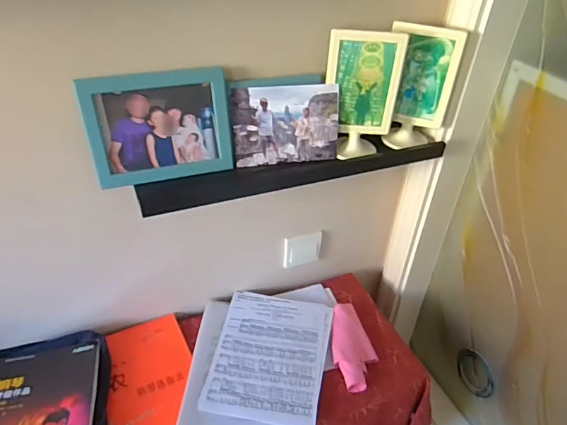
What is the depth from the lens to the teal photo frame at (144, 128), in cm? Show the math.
Edges: (86, 135), (229, 120)
Actual size across the line of sight ≈ 22.4 cm
Size in pixels = √((229 − 86)² + (135 − 120)²) = 144 px
Focal length ≈ 440 px
Depth = focal length × actual size / size in pixels = 440 × 22.4 / 144 = 68.4 cm
